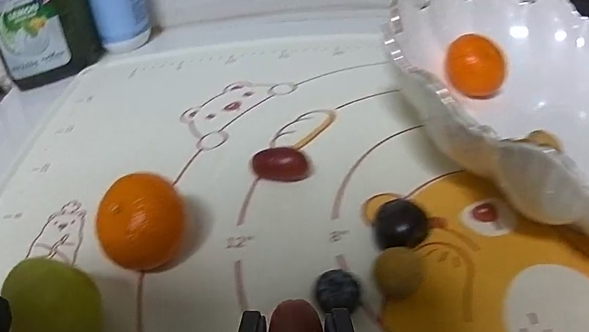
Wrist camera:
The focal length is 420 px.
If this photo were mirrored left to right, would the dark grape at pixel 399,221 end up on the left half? Yes
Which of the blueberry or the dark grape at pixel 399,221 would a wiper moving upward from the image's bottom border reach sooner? The blueberry
